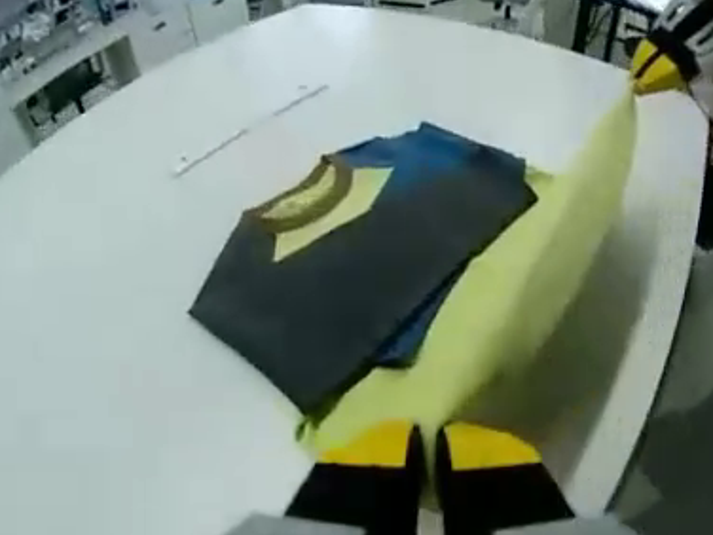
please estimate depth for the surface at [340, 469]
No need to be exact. 0.09 meters
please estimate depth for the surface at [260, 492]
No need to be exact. 0.24 meters
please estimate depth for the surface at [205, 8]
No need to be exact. 1.97 meters
